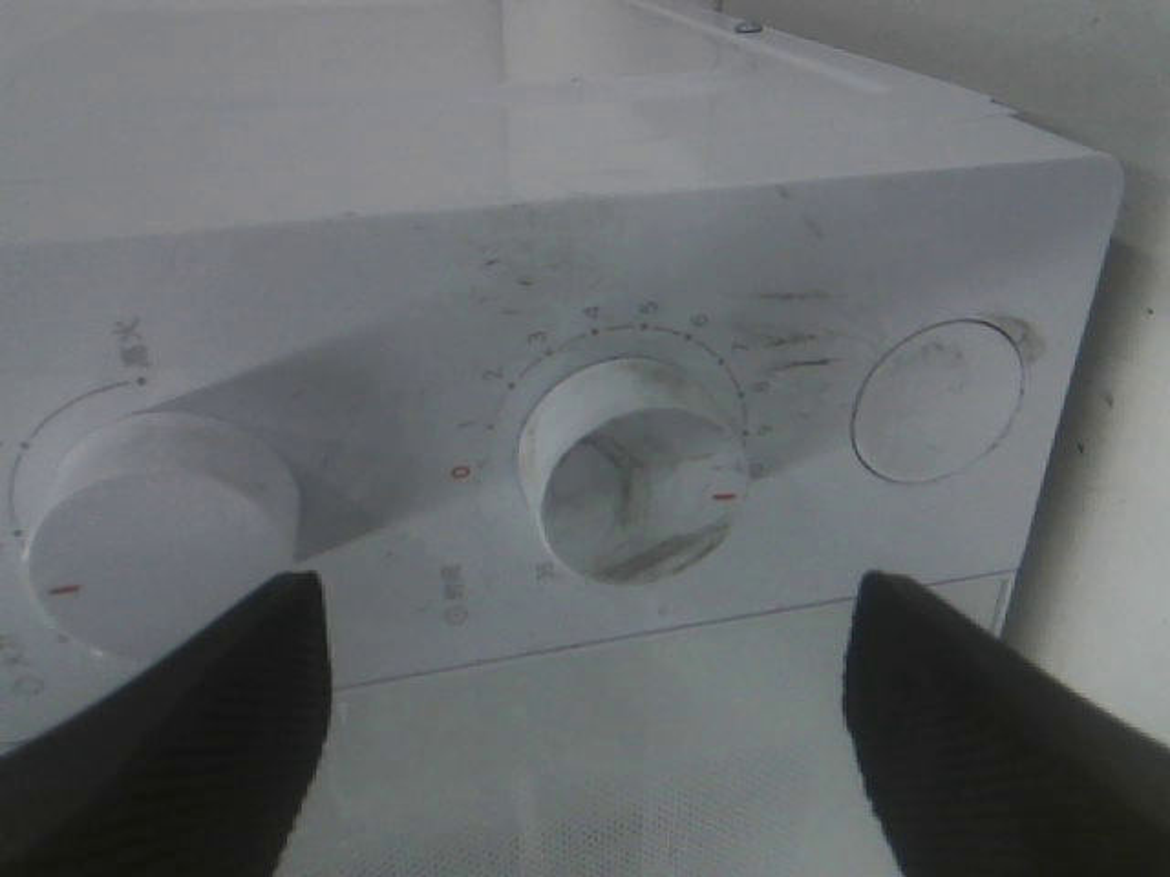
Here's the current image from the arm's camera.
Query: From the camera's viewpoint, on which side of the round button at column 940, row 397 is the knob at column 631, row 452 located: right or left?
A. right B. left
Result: B
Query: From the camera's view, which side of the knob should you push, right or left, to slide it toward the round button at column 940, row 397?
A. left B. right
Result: A
